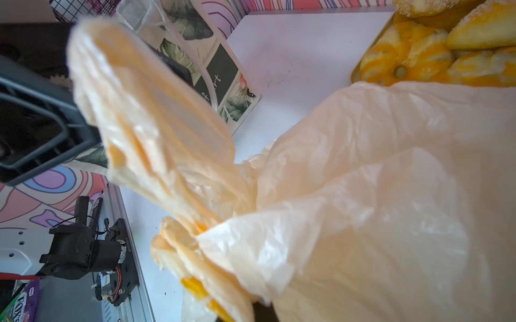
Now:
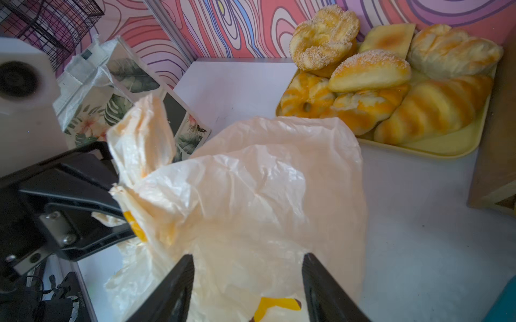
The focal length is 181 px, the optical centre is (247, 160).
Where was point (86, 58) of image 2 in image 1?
out of view
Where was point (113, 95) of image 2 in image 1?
[164, 40]
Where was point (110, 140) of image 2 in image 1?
moved
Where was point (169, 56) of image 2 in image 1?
[218, 8]
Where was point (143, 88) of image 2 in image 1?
[195, 36]
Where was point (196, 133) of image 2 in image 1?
[245, 97]
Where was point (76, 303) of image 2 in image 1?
[124, 247]
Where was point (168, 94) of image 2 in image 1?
[220, 46]
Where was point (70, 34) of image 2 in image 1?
out of view
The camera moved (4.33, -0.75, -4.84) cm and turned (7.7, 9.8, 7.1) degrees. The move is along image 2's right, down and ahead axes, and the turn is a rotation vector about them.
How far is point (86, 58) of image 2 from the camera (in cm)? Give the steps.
Match in image 1: out of view, so can't triangulate
Estimated depth ≈ 35.3 cm
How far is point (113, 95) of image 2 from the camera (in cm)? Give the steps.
Match in image 1: (164, 40)
Lens distortion: small, but non-square pixels can throw off triangulation
Estimated depth ≈ 30.0 cm
